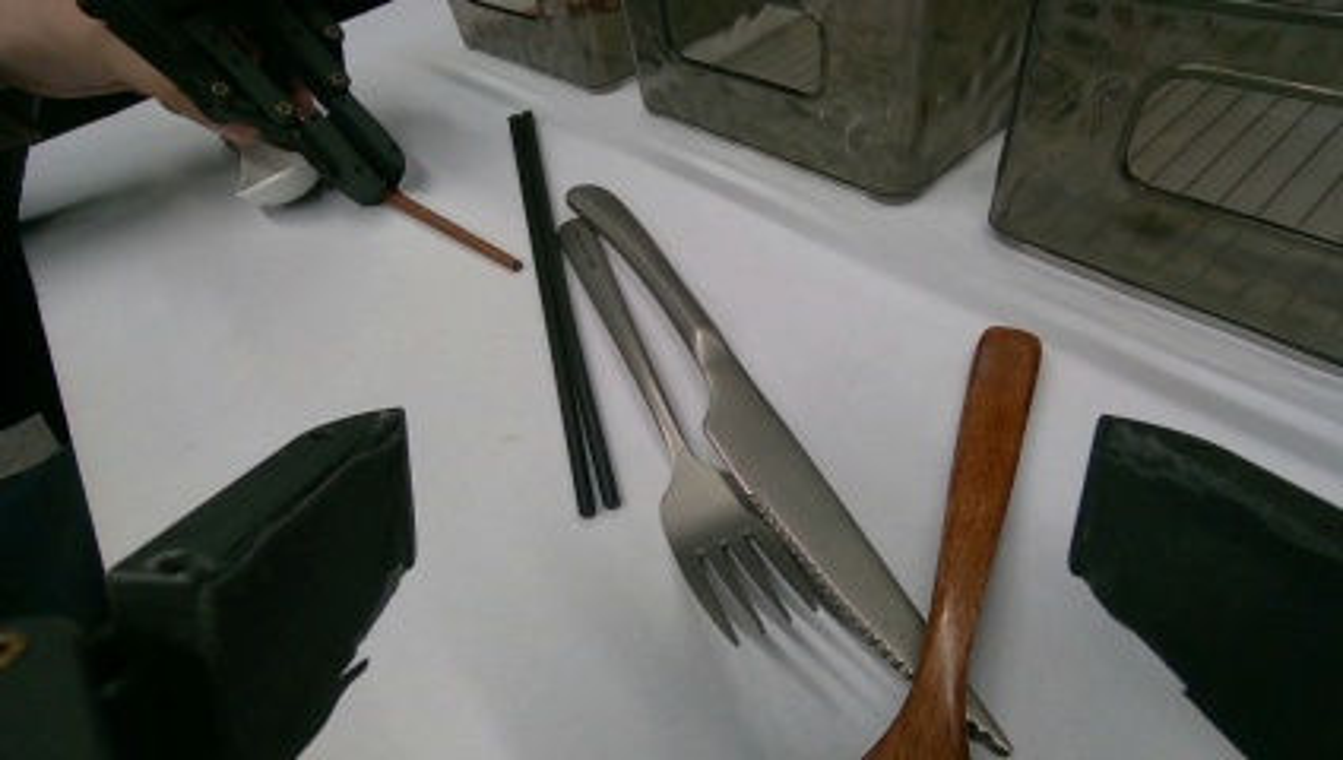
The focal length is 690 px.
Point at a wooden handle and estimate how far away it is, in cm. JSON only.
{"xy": [1008, 384], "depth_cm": 17.5}
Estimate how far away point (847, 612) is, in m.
0.146
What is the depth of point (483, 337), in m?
0.238
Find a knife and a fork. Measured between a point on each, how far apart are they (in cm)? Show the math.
Knife: pixel (796, 498), depth ≈ 16.7 cm
Fork: pixel (723, 543), depth ≈ 16.4 cm
Gap across the image ≈ 2.1 cm
Depth gap = 16.7 - 16.4 = 0.3 cm
Total distance = √(gap across the image² + depth gap²) = √(2.1² + 0.3²) = 2.1 cm
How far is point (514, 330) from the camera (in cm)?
23.7
